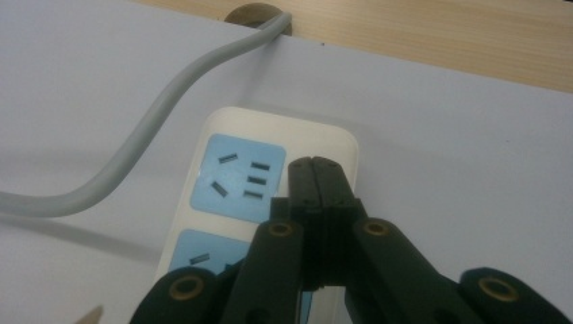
- When you look at this picture and think about how far things are from the camera, which would you say is nearer, the point at column 529, row 141 or the point at column 266, row 135?
- The point at column 266, row 135
- What is the depth value of the point at column 273, row 61?
- 17.7 cm
- When you look at this picture and think about how far things are from the camera, which would you say is nearer, the point at column 506, row 240 or the point at column 187, row 254?
- The point at column 187, row 254
- What depth would a depth sensor at the camera report for the point at column 302, row 84?
- 17.2 cm
- Is the point at column 331, row 151 more distant from the camera than 6.1 cm?
- Yes
- Give me the direct distance from the point at column 302, row 84 to the point at column 273, row 61.
- 2.3 cm
